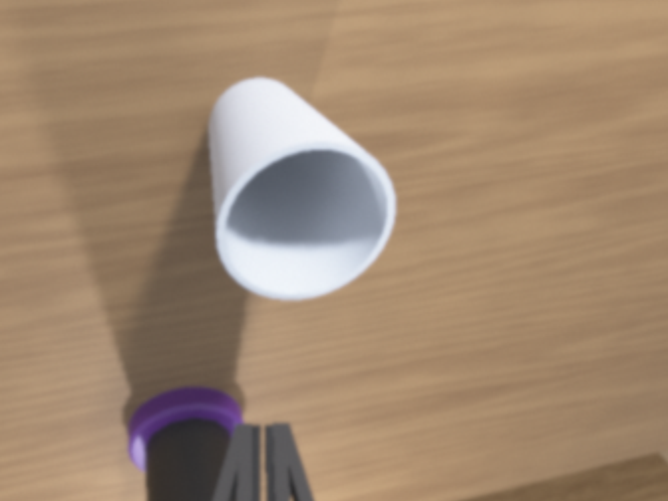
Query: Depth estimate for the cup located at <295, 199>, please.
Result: Maybe 29.9 cm.
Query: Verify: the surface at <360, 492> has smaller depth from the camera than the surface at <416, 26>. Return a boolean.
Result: False
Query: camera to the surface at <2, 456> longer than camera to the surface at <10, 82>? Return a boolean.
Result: True
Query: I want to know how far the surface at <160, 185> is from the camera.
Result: That's 31.3 cm.
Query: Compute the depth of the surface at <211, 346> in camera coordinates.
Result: Roughly 39.3 cm from the viewpoint.
